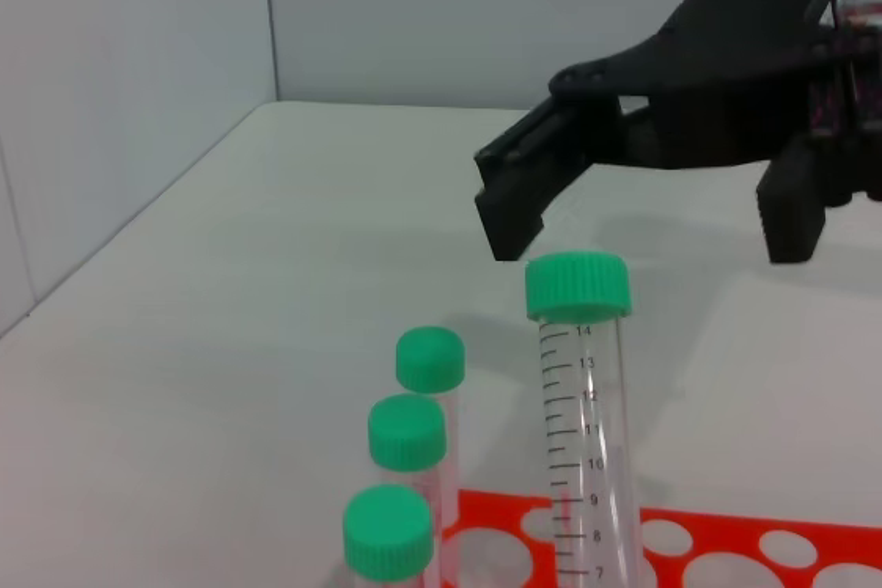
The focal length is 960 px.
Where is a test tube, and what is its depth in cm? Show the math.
Position in the image: (387, 521)
Edge pixels: (345, 541), (433, 534)
Span in the image = sqrt((433 - 345)**2 + (541 - 534)**2) = 88 px
Actual span ~ 2.0 cm
Depth = focal length * actual span / span in the image = 960 * 2.0 / 88 = 21.8 cm
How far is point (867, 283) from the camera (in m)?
0.528
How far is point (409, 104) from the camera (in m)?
0.831
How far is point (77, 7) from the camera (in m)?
0.544
